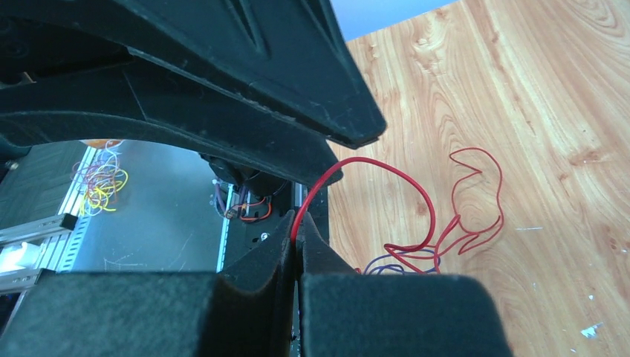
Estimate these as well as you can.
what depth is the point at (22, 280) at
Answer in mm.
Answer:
585 millimetres
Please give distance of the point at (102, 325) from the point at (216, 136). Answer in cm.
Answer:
8.9 centimetres
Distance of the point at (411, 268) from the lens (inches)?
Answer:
13.4 inches
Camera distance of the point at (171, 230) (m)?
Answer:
0.518 metres
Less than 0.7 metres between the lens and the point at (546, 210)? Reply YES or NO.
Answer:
YES
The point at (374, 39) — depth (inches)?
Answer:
21.5 inches
